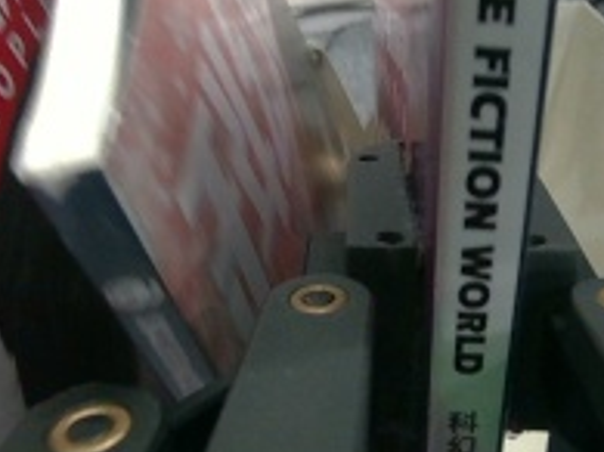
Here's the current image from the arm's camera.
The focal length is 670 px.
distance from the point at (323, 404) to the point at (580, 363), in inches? 1.2
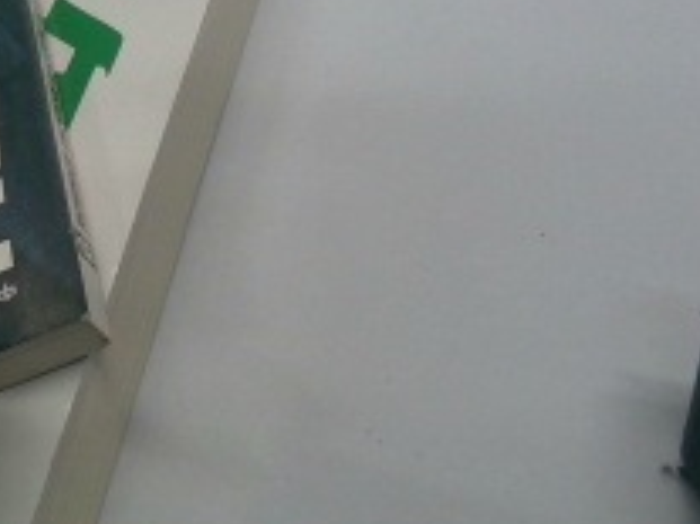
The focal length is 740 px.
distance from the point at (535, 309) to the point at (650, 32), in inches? 2.4
